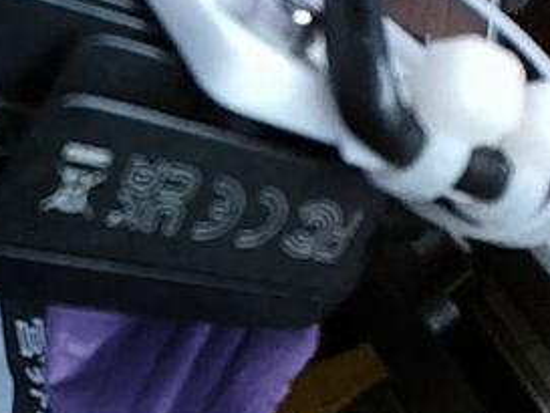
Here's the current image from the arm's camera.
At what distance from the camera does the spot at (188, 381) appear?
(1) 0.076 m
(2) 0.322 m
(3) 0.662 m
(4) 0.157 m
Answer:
(1)
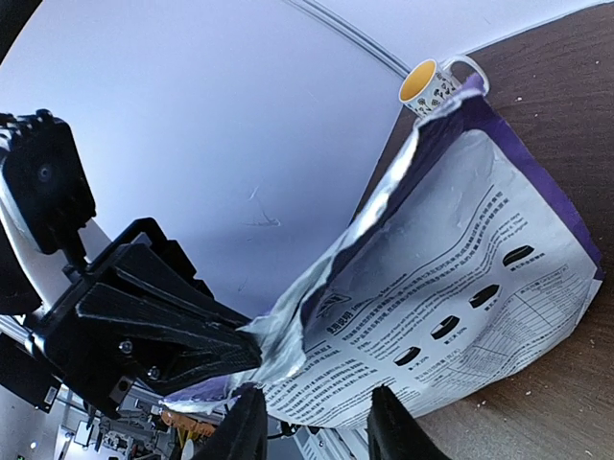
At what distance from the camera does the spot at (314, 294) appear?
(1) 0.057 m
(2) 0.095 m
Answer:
(2)
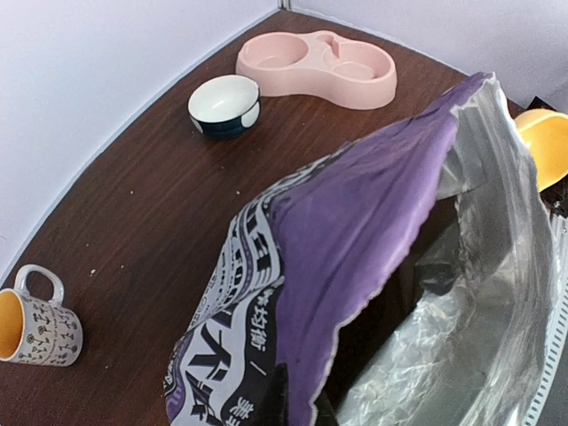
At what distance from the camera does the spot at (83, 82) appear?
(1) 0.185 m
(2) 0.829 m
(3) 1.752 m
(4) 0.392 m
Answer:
(4)
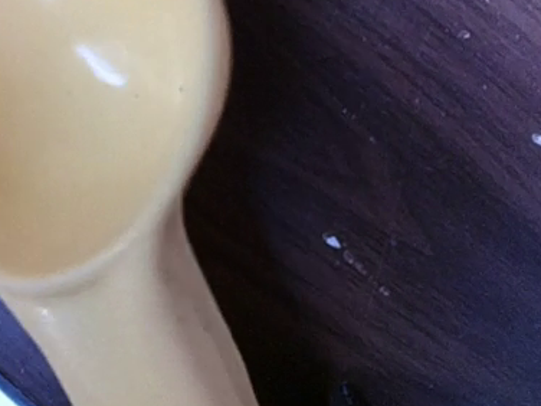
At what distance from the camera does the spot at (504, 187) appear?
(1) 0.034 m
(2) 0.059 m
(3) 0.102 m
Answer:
(3)
